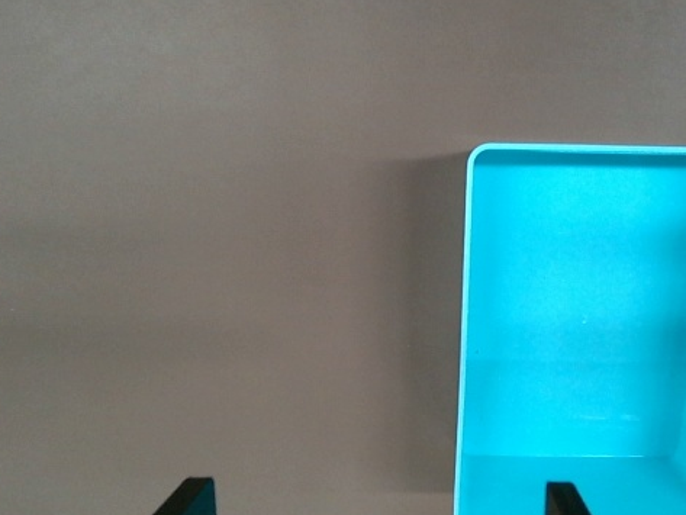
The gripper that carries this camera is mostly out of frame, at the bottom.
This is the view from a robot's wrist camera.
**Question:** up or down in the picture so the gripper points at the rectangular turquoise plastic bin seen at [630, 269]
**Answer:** up

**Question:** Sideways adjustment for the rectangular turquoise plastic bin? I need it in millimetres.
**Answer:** 200 mm right

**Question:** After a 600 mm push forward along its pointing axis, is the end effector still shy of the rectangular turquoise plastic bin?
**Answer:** no

